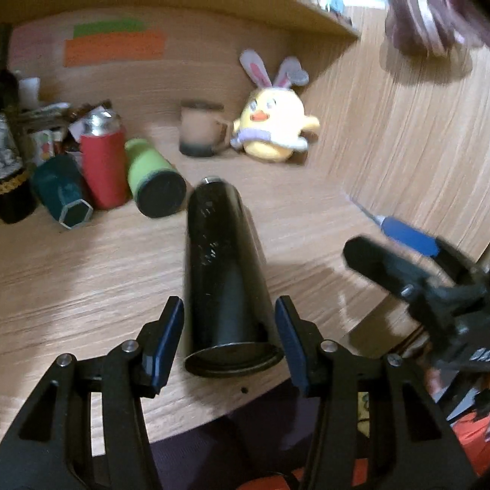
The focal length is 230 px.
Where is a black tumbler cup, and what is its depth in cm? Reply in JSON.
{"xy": [231, 330], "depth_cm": 11.1}
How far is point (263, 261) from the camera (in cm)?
25.7
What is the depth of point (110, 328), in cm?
16.5
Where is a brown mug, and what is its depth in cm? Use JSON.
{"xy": [202, 138], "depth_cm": 43.6}
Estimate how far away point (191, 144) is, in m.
0.45
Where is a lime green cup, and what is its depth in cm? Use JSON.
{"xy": [158, 187], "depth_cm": 25.9}
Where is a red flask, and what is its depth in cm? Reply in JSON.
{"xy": [101, 143], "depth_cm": 22.4}
